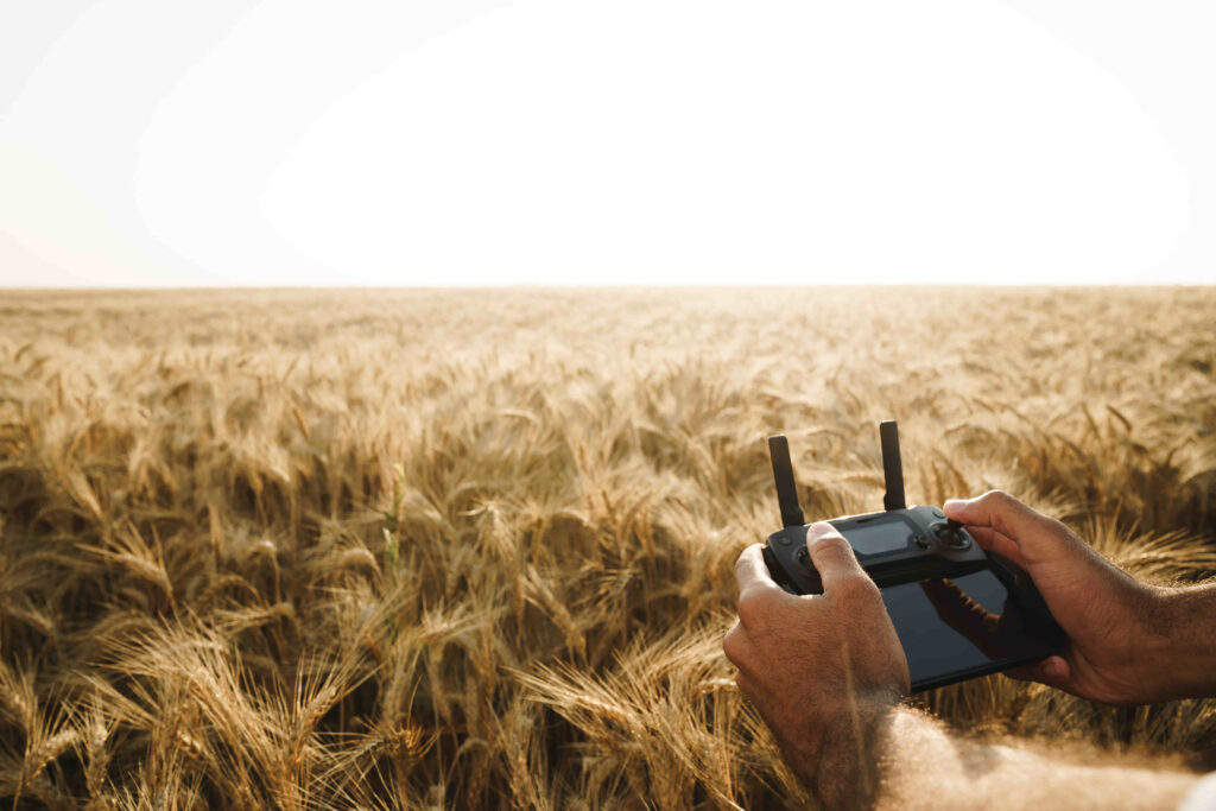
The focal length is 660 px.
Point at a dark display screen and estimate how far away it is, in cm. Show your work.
Pixel: (963, 627)
Edges: (893, 620), (1053, 638)
Apparent size = sqrt((1053 - 893)^2 + (638 - 620)^2) = 161 px
Real size ≈ 10.2 cm
Distance from the camera = focal length * real size / apparent size = 660 * 10.2 / 161 = 41.8 cm
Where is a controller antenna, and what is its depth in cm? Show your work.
Pixel: (784, 482)
Edges: (776, 436), (793, 525)
Apparent size = sqrt((793 - 776)^2 + (525 - 436)^2) = 91 px
Real size ≈ 6.0 cm
Distance from the camera = focal length * real size / apparent size = 660 * 6.0 / 91 = 43.5 cm
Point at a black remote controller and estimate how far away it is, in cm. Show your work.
Pixel: (871, 533)
Edges: (780, 518), (982, 550)
Apparent size = sqrt((982 - 780)^2 + (550 - 518)^2) = 205 px
Real size ≈ 13.2 cm
Distance from the camera = focal length * real size / apparent size = 660 * 13.2 / 205 = 42.5 cm
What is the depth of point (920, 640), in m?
0.408
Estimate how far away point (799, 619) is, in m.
0.368
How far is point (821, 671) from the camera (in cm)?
36.2
